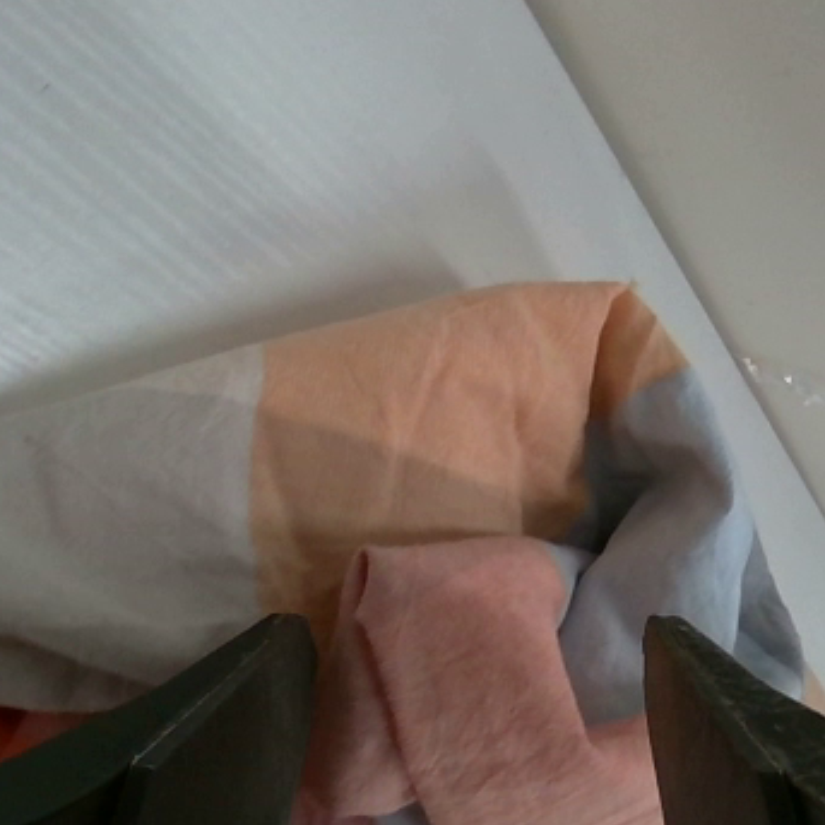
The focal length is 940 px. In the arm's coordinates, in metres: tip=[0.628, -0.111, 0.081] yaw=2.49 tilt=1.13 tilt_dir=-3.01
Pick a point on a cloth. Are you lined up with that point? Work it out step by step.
Cloth: at (479, 479)
Where the gripper would land if it went straight down: (457, 630)
Offset right in the image ≈ 0.044 m
Offset up in the image ≈ 0.016 m
Image right, in the arm's axes = (cos(yaw), sin(yaw)) = (cos(2.49), sin(2.49)) = (-0.795, 0.606)
Image up, in the arm's axes = (-sin(yaw), cos(yaw)) = (-0.606, -0.795)
Move = offset right × image right + offset up × image up = 0.044 × (-0.795, 0.606) + 0.016 × (-0.606, -0.795) = (-0.045, 0.014) m
Goal = tip + move = (0.628, -0.111) + (-0.045, 0.014) = (0.583, -0.097) m
Length of the move = √((-0.045)² + 0.014²) = 0.047 m
Lined up (within 0.02 m)? 0.047 ≥ 0.02, so no
